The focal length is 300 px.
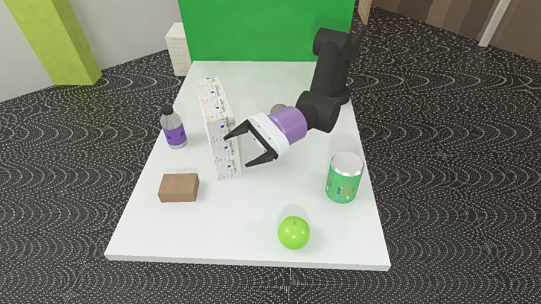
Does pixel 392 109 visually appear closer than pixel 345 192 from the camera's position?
No

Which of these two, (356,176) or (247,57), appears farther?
(247,57)

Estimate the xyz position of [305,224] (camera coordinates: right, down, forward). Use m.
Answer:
(0.071, 0.148, 0.617)

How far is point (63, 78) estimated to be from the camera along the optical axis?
241.3 centimetres

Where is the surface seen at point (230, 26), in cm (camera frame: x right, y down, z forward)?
(-15.0, -47.0, 112.2)

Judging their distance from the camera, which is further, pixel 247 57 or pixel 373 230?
pixel 247 57

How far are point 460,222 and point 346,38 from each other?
123.8cm

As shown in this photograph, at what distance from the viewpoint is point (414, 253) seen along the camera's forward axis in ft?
4.574

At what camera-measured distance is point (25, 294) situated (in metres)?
1.288

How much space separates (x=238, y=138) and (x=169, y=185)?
0.253 m

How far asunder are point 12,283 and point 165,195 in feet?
3.856

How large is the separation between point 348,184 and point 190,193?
0.363 m

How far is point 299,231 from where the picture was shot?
0.601m

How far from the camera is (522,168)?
174.9 centimetres

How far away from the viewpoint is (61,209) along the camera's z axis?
1.595 meters

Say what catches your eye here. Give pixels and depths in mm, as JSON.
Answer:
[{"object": "box", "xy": [179, 187], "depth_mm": 718}, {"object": "bottle", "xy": [172, 128], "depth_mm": 808}, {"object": "can", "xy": [344, 177], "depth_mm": 650}]

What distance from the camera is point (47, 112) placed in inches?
86.73

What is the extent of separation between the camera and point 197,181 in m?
0.755
